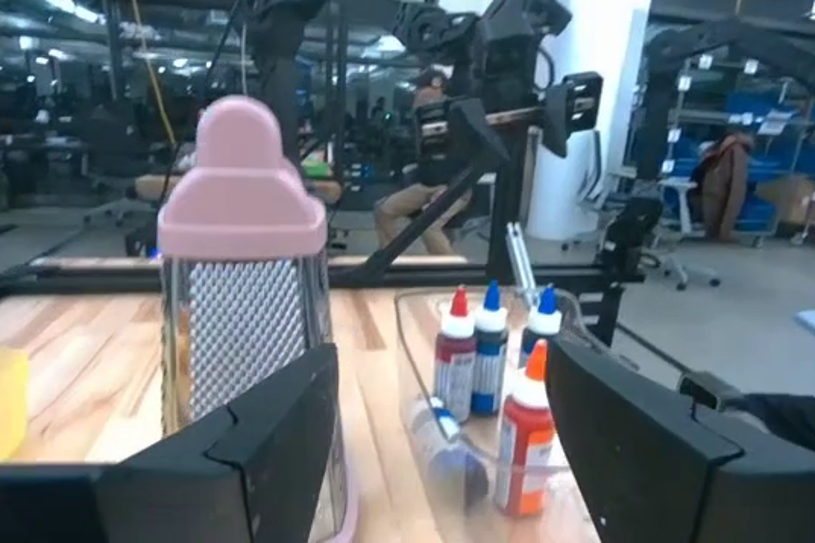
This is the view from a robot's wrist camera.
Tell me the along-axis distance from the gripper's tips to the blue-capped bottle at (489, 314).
29.6 centimeters
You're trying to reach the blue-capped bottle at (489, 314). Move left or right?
right
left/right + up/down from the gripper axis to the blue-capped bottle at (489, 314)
right by 6.4 centimeters / down by 12.5 centimeters
